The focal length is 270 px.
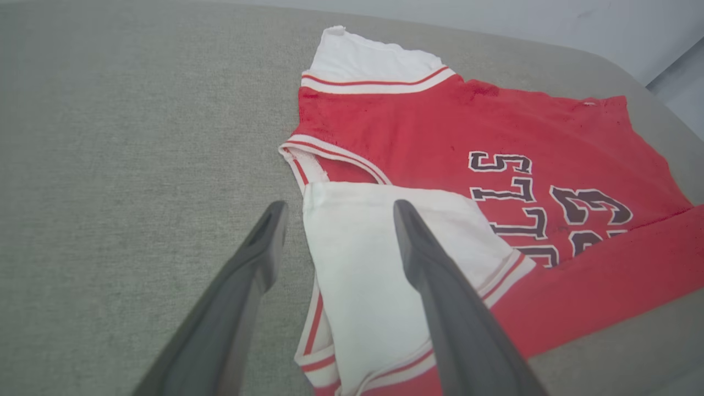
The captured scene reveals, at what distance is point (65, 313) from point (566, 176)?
39.6cm

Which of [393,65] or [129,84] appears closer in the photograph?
[129,84]

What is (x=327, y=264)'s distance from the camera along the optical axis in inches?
6.70

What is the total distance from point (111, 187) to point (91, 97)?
100 mm

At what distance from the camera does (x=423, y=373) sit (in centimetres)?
14.3

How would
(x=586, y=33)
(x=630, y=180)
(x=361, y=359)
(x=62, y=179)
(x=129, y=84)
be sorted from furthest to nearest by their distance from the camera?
(x=586, y=33), (x=630, y=180), (x=129, y=84), (x=62, y=179), (x=361, y=359)

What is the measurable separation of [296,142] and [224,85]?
0.326ft

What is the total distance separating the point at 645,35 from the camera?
705 millimetres

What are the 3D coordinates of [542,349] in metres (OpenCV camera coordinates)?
(0.128, 0.109, 0.173)

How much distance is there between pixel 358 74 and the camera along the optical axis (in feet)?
0.909

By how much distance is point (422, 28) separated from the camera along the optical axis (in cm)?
40.1

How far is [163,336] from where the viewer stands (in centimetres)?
14.2

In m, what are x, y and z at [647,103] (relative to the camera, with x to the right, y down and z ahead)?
(0.482, -0.137, 0.410)

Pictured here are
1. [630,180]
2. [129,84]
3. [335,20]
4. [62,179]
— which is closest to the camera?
[62,179]

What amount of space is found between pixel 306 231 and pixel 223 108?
0.133m

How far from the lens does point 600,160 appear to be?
281mm

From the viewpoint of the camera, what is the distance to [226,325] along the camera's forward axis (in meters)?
0.061

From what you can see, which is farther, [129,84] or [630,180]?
[630,180]

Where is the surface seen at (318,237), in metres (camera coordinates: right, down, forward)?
(-0.022, 0.033, 0.178)

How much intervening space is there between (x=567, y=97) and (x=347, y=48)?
0.985 ft

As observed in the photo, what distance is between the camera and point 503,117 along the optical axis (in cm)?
28.3

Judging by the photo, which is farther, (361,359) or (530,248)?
(530,248)

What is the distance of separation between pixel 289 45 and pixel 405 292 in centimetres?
28.3
